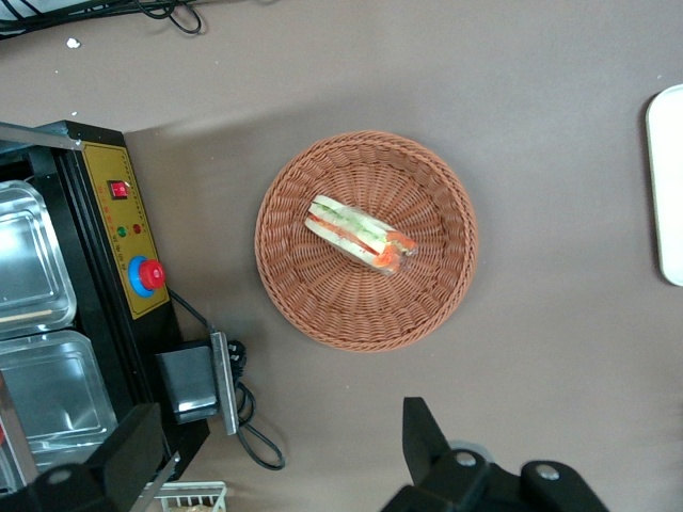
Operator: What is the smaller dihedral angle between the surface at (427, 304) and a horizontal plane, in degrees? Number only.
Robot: 51
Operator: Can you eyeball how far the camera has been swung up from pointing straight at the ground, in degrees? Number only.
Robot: 11
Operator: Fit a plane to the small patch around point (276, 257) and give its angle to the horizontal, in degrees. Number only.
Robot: 55
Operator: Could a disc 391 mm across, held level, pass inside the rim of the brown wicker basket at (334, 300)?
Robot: No.
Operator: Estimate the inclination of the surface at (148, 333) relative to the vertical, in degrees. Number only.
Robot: 3
